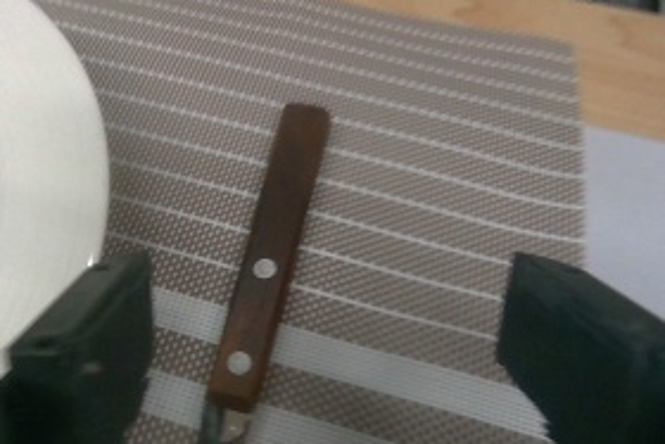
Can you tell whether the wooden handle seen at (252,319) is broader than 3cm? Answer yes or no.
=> No.
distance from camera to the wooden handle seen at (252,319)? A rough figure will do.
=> Approximately 14cm.
